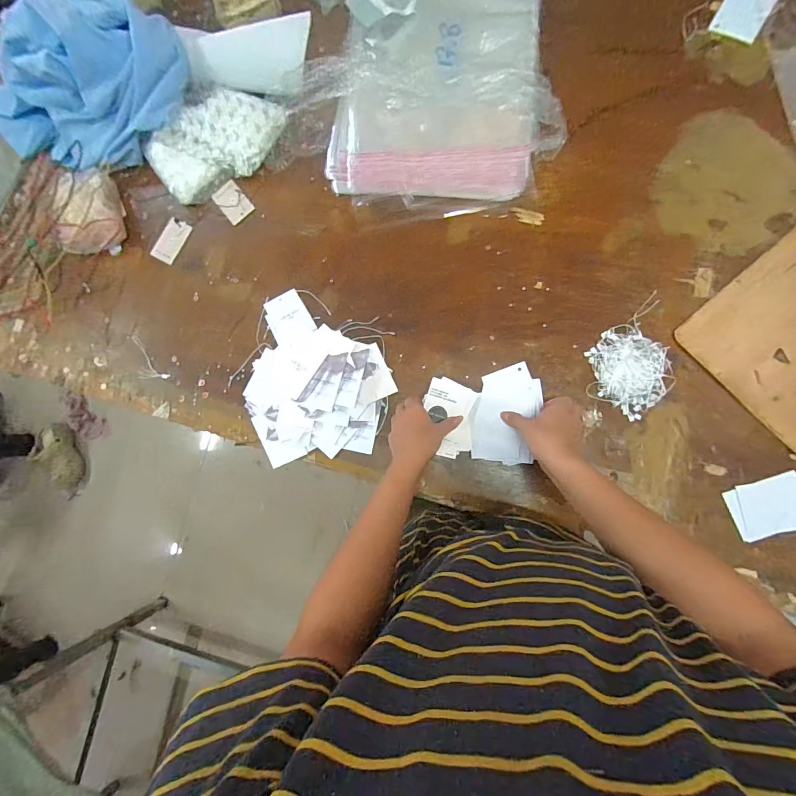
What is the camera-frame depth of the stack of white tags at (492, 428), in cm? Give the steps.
Edges: (523, 361), (504, 465)
True size parallel to the image plane ≈ 16.1 cm
Apparent size = sqrt((523 - 504)^2 + (465 - 361)^2) = 106 px
Focal length ≈ 380 px
Distance = focal length * true size / apparent size = 380 * 16.1 / 106 = 57.7 cm
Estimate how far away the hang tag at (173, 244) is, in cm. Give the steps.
Edges: (184, 221), (160, 261)
True size parallel to the image plane ≈ 8.7 cm
Apparent size = sqrt((184 - 160)^2 + (261 - 221)^2) = 47 px
Distance = focal length * true size / apparent size = 380 * 8.7 / 47 = 70.3 cm
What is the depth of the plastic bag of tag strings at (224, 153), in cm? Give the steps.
Edges: (156, 176), (280, 105)
True size parallel to the image plane ≈ 25.7 cm
Apparent size = sqrt((280 - 156)^2 + (176 - 105)^2) = 143 px
Distance = focal length * true size / apparent size = 380 * 25.7 / 143 = 68.3 cm
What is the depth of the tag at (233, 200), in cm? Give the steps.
Edges: (220, 187), (246, 218)
True size parallel to the image plane ≈ 7.4 cm
Apparent size = sqrt((246 - 220)^2 + (218 - 187)^2) = 40 px
Distance = focal length * true size / apparent size = 380 * 7.4 / 40 = 70.3 cm
